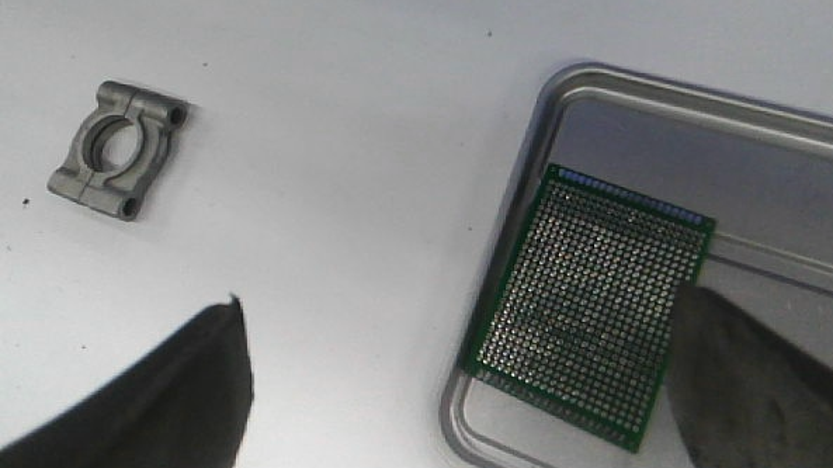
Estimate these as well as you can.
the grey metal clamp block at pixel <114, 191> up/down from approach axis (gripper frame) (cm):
down: 4
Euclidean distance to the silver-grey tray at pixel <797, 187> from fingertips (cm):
17
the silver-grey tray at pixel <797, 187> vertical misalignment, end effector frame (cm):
down: 2
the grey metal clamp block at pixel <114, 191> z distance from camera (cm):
28
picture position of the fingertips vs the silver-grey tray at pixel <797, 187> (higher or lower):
lower
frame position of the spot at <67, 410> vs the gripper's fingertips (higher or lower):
lower
